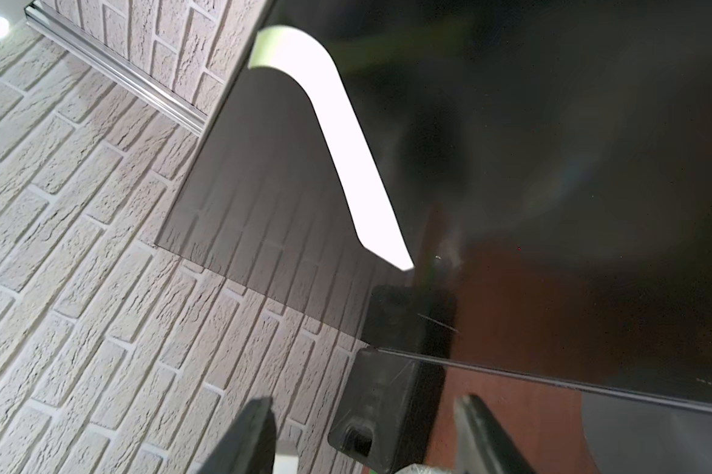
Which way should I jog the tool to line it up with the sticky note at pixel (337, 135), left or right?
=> left
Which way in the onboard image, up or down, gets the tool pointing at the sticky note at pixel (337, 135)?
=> up
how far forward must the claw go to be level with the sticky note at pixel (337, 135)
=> 7.7 cm
